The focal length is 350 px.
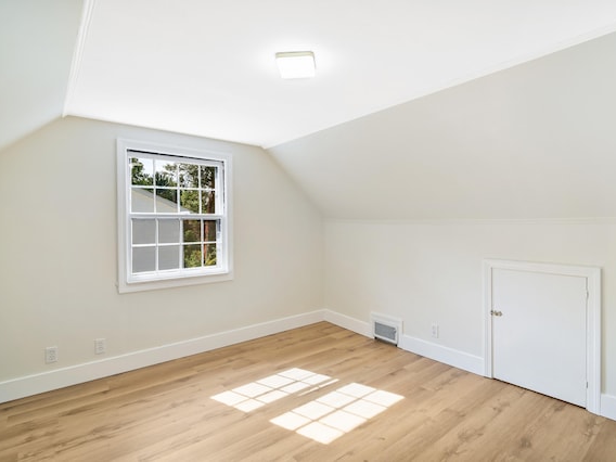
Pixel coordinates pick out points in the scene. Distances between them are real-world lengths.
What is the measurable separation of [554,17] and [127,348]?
3857mm

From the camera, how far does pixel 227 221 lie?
3.85m

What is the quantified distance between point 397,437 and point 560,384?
139 cm

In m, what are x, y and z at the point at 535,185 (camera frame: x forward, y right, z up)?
(2.43, 1.64, 0.32)

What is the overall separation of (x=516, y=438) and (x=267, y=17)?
2.79m

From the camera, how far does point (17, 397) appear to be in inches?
109

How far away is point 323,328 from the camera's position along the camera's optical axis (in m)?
4.42

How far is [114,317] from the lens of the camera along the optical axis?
10.4ft

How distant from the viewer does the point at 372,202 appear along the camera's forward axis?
3733mm

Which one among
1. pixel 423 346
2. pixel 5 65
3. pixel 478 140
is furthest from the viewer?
pixel 423 346

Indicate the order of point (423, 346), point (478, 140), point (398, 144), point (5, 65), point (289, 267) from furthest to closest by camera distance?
1. point (289, 267)
2. point (423, 346)
3. point (398, 144)
4. point (478, 140)
5. point (5, 65)

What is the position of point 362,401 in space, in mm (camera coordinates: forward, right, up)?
(2626, 422, -1307)

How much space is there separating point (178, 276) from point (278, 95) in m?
2.05

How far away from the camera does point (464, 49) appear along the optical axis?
1.78 meters

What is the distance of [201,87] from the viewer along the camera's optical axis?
2375 millimetres

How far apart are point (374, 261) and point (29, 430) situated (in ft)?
10.8

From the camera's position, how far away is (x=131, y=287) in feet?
10.7

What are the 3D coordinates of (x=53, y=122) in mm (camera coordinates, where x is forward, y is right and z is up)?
(2880, -2067, 887)

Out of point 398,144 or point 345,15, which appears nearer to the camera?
point 345,15

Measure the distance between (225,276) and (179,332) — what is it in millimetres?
719

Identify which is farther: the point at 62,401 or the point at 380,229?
the point at 380,229

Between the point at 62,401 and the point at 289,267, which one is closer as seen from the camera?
the point at 62,401

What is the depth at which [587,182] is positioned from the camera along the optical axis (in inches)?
86.5
